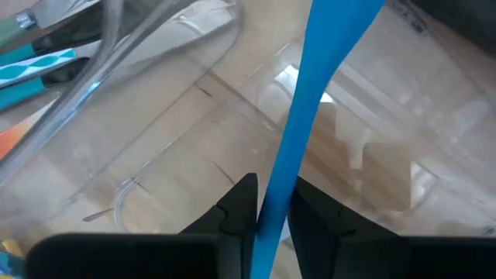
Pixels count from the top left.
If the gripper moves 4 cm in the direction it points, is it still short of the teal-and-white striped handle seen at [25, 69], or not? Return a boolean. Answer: True
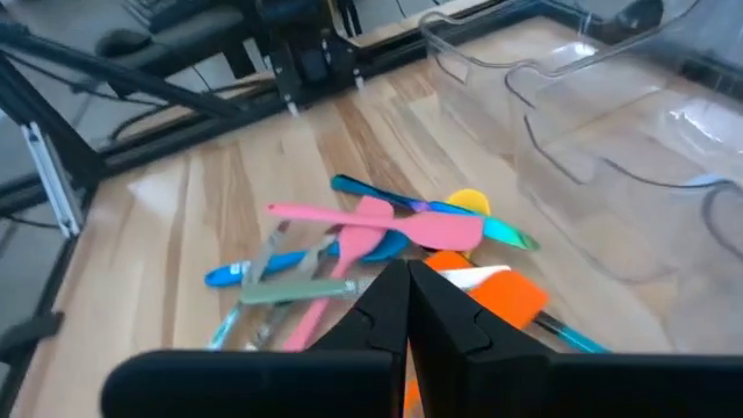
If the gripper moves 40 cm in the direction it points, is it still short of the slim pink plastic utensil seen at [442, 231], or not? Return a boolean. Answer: False
